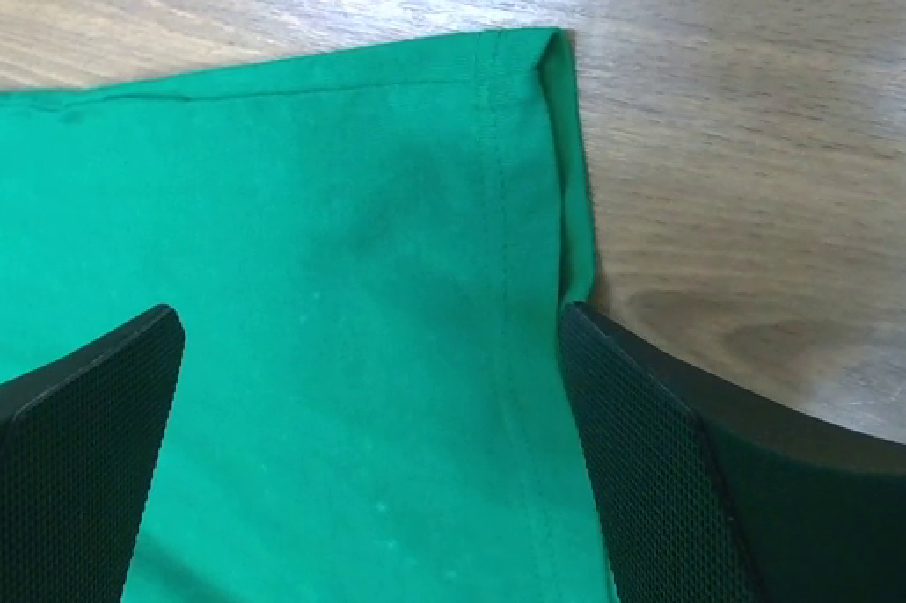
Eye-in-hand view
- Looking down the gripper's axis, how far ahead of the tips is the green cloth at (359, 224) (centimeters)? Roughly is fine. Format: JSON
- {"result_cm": 4}
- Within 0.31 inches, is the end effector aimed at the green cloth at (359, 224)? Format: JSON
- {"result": false}
